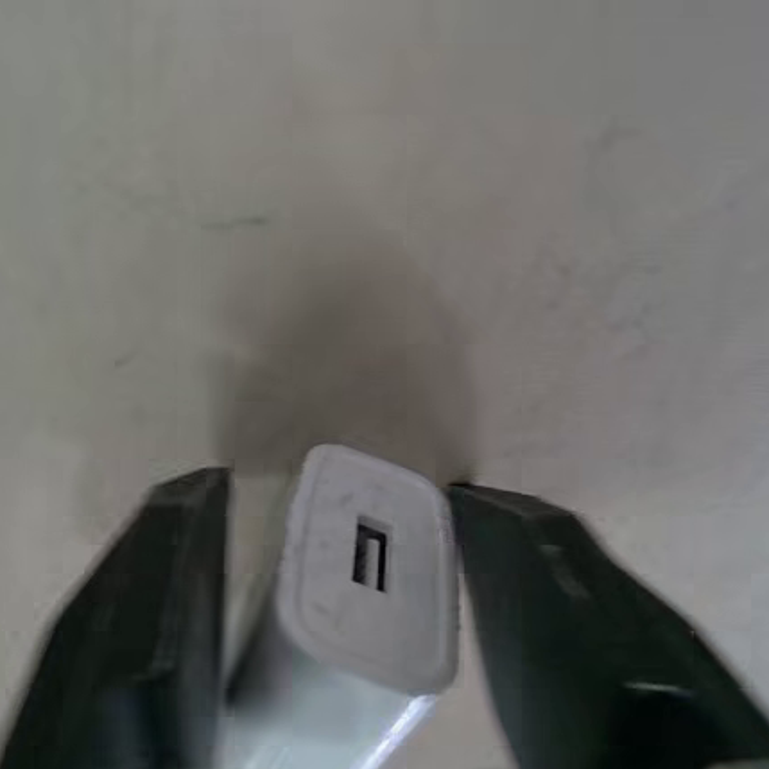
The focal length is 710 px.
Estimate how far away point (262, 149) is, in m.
0.081
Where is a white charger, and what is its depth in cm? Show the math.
Position in the image: (354, 655)
Endpoints: (263, 622), (451, 681)
Span in the image = √((451 - 263)² + (681 - 622)²) = 197 px
Actual span ≈ 2.3 cm
Distance from the camera = focal length × actual span / span in the image = 710 × 2.3 / 197 = 8.3 cm
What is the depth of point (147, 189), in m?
0.086
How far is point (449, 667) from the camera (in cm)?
8.3
